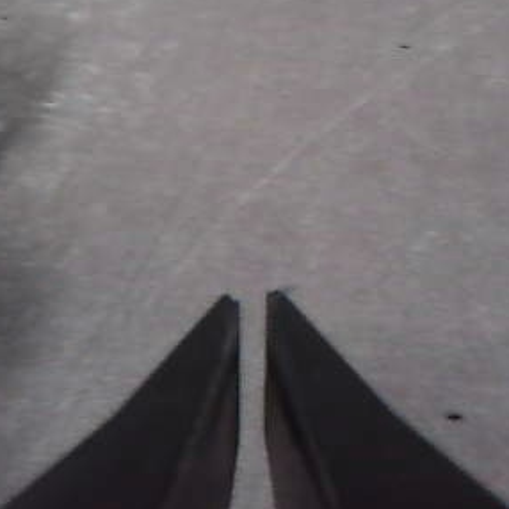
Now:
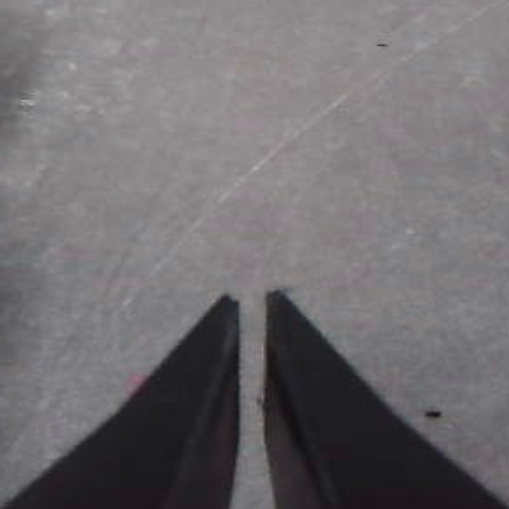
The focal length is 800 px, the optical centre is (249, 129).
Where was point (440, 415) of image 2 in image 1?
[461, 418]
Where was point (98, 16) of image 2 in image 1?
[120, 20]
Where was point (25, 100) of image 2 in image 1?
[48, 103]
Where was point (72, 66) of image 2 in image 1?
[94, 69]
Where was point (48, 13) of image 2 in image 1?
[72, 16]
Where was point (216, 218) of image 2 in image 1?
[236, 219]
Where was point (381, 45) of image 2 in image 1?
[403, 46]
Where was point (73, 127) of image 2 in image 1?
[95, 129]
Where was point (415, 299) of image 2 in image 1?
[436, 302]
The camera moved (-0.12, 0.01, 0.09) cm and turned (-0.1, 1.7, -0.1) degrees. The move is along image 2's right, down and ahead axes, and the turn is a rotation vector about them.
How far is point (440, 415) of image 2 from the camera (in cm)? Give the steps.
In image 1: (461, 418)
Lens distortion: small
Without the rotation = (461, 418) rotated by (0.1, -1.7, 0.1) degrees = (435, 415)
Parallax in x = 435 - 440 = -5 px, too small to triangulate
Estimated depth: about 25.1 cm
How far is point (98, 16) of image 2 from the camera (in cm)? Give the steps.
In image 1: (120, 20)
Lens distortion: small
Without the rotation = (120, 20) rotated by (0.1, -1.7, 0.1) degrees = (96, 18)
Parallax in x = 96 - 98 = -2 px, too small to triangulate
Estimated depth: about 45.7 cm
